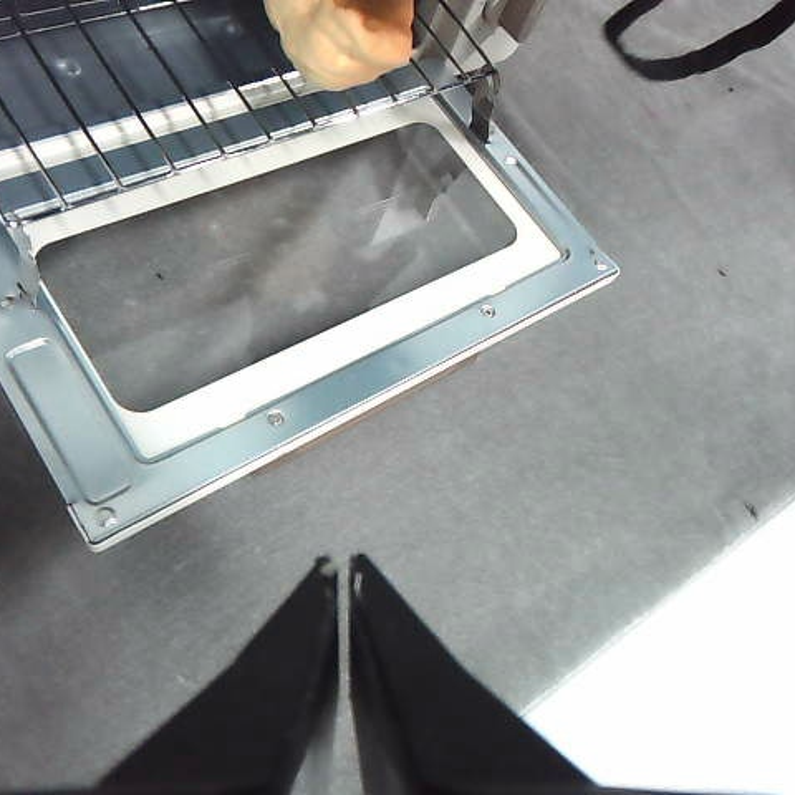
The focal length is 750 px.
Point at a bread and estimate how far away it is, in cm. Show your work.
Position in the image: (337, 37)
Edge pixels: (282, 45), (413, 45)
Size in the image = 413 - 282 = 131 px
Real size ≈ 5.8 cm
Depth = focal length * real size / size in the image = 750 * 5.8 / 131 = 33.2 cm
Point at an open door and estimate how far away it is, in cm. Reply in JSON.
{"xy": [302, 282], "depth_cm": 39.1}
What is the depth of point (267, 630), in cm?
9.3
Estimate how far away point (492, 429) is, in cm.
38.0
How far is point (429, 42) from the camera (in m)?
0.43
